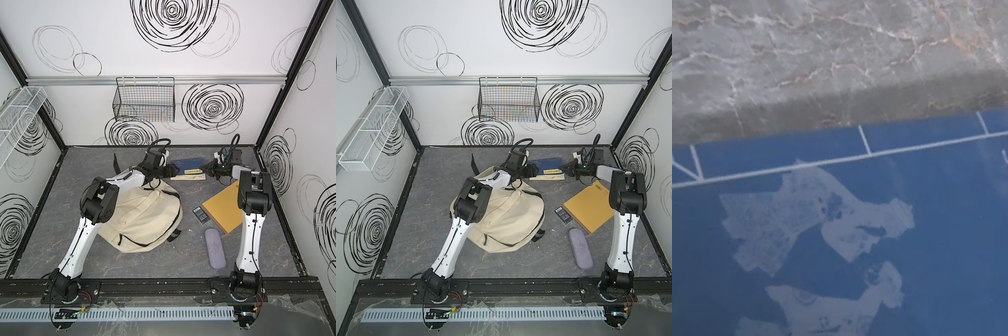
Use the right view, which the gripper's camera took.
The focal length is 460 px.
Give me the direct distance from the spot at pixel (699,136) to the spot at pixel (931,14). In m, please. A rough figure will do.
0.13 m

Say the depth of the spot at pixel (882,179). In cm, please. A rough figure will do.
14 cm

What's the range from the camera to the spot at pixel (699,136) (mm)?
134 mm

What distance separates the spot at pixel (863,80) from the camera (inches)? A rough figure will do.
7 in

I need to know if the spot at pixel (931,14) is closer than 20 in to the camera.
yes

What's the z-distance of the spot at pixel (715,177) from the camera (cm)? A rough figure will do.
12 cm

